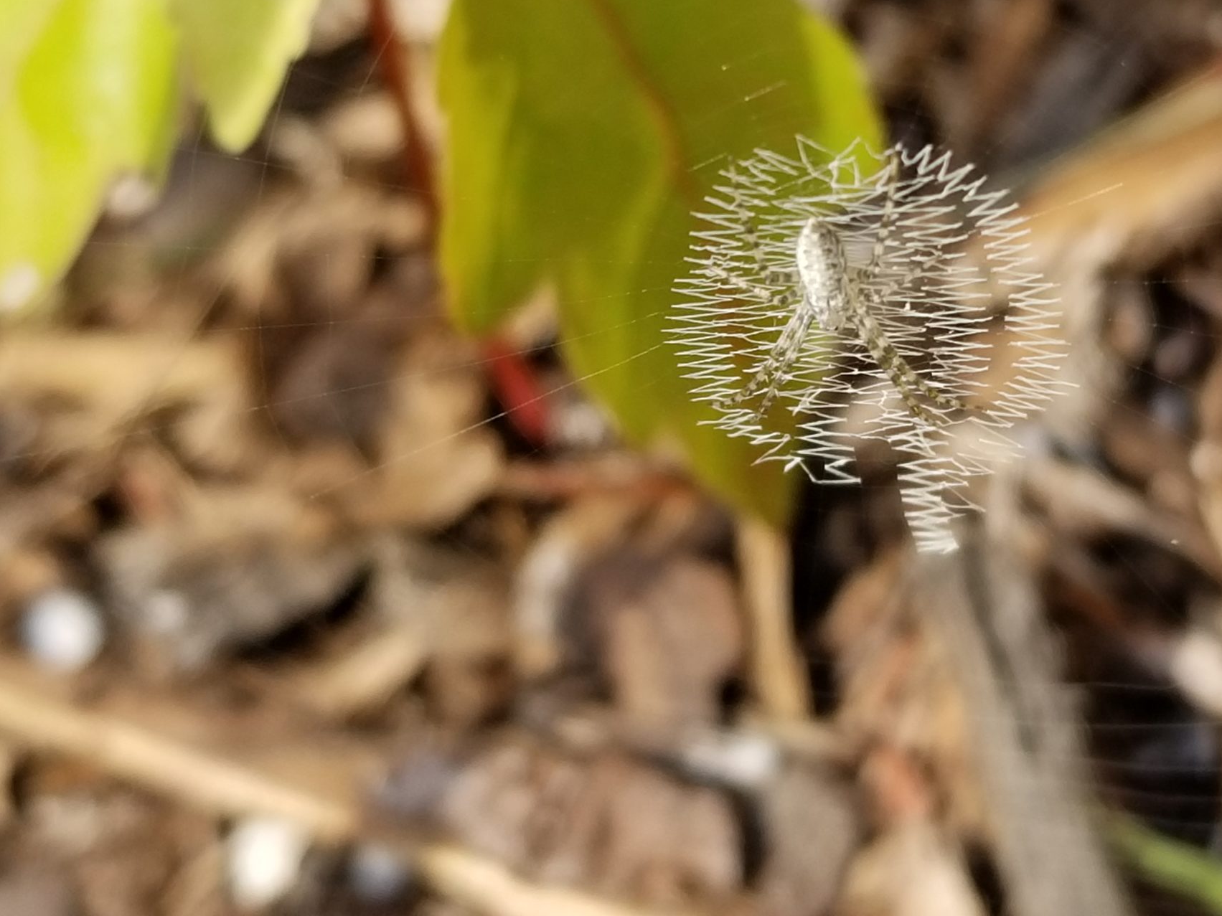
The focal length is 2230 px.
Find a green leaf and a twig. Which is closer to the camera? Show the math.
Green leaf: at (638, 67), depth ≈ 17.2 cm
Twig: at (771, 621), depth ≈ 21.0 cm
Compare the depths: 17.2 < 21.0
Closer to the camera: green leaf
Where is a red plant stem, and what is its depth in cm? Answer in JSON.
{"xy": [425, 183], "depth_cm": 19.9}
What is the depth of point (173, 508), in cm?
21.5
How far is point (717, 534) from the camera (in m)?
0.214
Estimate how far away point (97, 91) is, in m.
0.166
